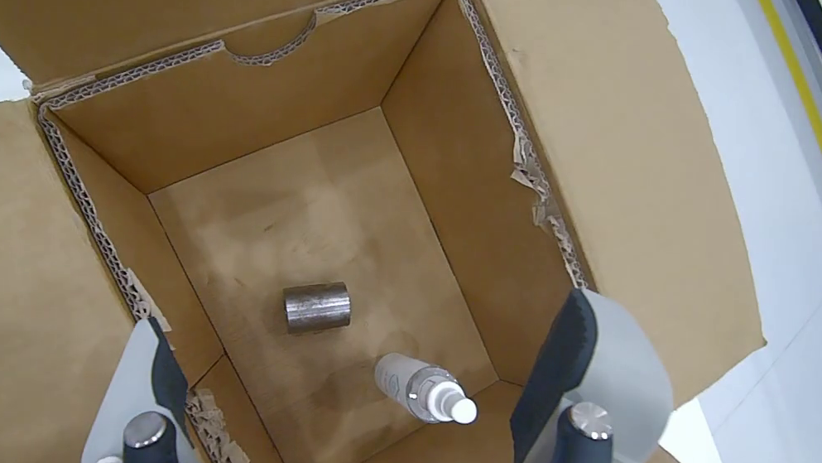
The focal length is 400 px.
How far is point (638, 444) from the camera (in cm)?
7.7
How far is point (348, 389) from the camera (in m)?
0.356
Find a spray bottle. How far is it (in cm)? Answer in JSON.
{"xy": [421, 392], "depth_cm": 26.0}
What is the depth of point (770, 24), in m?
1.379
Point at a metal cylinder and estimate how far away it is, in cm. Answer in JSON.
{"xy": [318, 308], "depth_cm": 31.7}
